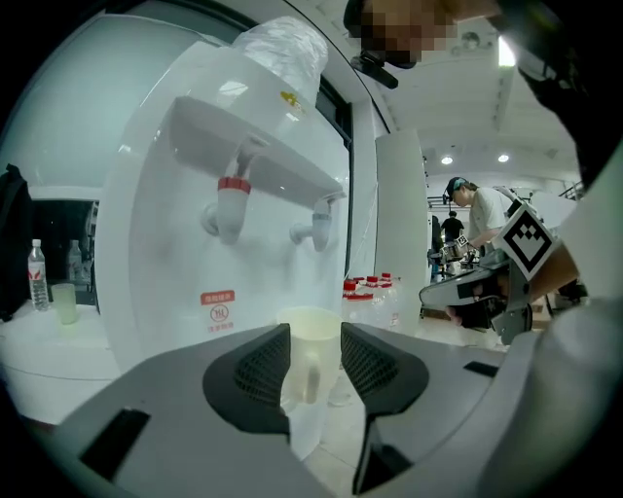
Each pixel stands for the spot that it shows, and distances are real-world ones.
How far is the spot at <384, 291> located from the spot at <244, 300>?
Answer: 0.768 m
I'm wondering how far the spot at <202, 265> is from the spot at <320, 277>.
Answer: 0.175 m
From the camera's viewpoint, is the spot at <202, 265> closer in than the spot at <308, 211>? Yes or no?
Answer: yes
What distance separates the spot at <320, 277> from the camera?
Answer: 0.243 m
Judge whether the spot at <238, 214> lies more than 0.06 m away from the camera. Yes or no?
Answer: yes
